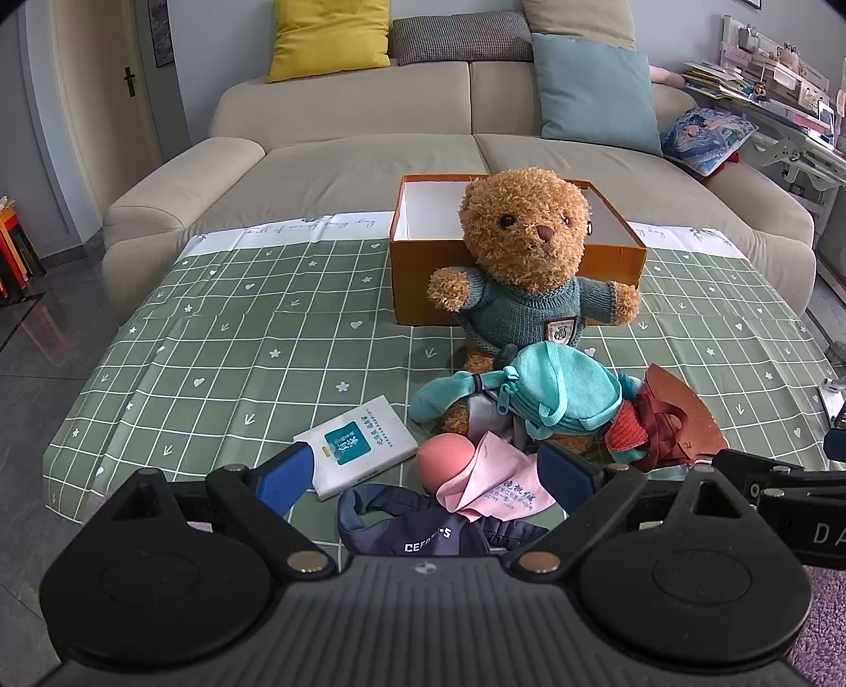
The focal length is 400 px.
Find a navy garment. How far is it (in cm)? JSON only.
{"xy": [423, 528], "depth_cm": 28.0}
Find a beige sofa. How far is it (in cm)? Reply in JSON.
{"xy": [369, 158], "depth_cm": 96.0}
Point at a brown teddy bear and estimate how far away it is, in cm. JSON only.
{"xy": [525, 263], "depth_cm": 31.0}
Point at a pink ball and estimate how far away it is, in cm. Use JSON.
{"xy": [444, 462], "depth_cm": 29.7}
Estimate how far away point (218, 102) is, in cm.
112.1
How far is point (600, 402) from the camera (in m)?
0.303
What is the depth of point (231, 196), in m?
0.873
